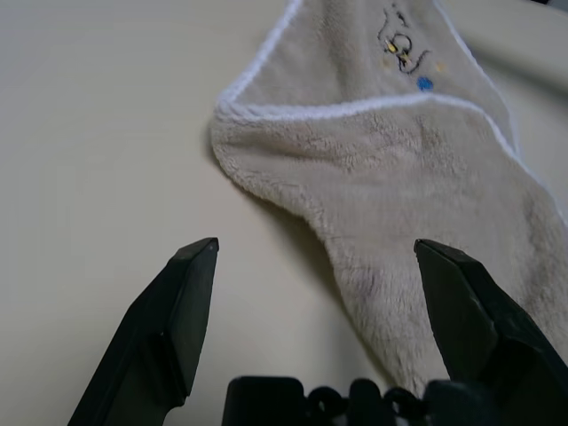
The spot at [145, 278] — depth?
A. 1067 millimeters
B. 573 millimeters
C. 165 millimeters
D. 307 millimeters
C
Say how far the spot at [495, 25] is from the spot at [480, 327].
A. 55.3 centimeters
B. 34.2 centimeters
A
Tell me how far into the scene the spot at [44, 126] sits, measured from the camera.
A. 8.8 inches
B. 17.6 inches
A
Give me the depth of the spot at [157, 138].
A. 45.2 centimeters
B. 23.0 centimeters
B
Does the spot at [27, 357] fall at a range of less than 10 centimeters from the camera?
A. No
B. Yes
A
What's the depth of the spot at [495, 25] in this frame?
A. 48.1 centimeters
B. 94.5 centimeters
A
